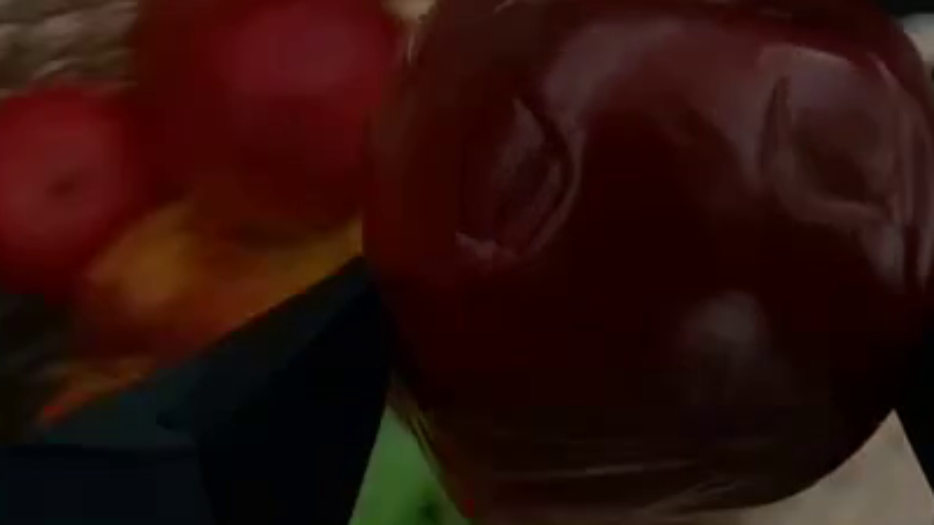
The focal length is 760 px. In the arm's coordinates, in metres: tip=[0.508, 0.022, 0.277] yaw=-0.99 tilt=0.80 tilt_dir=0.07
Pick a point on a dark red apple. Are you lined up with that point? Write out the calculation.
Dark red apple: at (664, 201)
Going straight down, the gripper lands at: (643, 292)
Error right in the image: about -0.016 m, after correcting for the viewing angle (in raw pixels, the point is right of the landing spot)
Error up in the image: about 0.005 m
Image right, in the arm's axes = (cos(yaw), sin(yaw)) = (cos(-0.99), sin(-0.99)) = (0.549, -0.836)
Image up, in the arm's axes = (-sin(yaw), cos(yaw)) = (0.836, 0.549)
Move = error right * image right + error up * image up = -0.016 * (0.549, -0.836) + 0.005 * (0.836, 0.549) = (-0.005, 0.016) m
Goal = tip + move = (0.508, 0.022) + (-0.005, 0.016) = (0.503, 0.038) m
Length of the move = sqrt((-0.005)^2 + 0.016^2) = 0.017 m
Lined up (within 0.02 m)? 0.017 < 0.02, so yes
